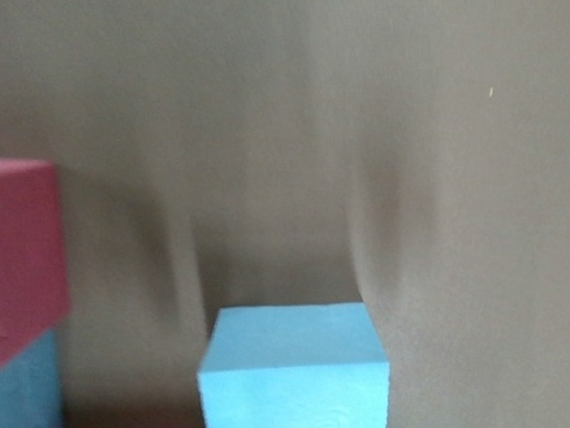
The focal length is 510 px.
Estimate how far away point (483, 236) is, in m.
0.22
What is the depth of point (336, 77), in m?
0.19
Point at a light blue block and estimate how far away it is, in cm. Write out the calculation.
Location: (293, 376)
Opposite edges: (205, 417), (387, 403)
Size in pixels = sqrt((387 - 205)^2 + (417 - 403)^2) = 183 px
True size ≈ 5.5 cm
Depth = focal length * true size / size in pixels = 510 * 5.5 / 183 = 15.3 cm
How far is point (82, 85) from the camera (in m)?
0.18
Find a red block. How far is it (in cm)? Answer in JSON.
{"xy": [1, 294], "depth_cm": 15.9}
